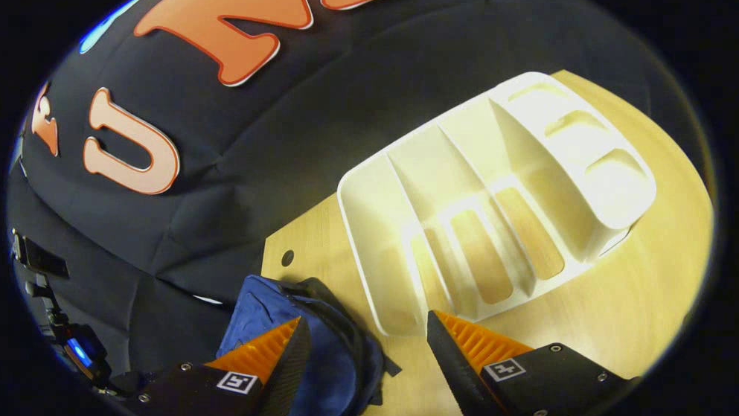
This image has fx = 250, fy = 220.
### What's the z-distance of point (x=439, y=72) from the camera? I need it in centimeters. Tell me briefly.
Looking through the camera, point (x=439, y=72) is about 42.9 centimetres away.

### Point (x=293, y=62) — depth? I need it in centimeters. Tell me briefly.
Point (x=293, y=62) sits 33.4 centimetres from the camera.

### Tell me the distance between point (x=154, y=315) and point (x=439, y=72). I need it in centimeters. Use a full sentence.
Point (x=439, y=72) lies at a distance from point (x=154, y=315) of about 125.7 centimetres.

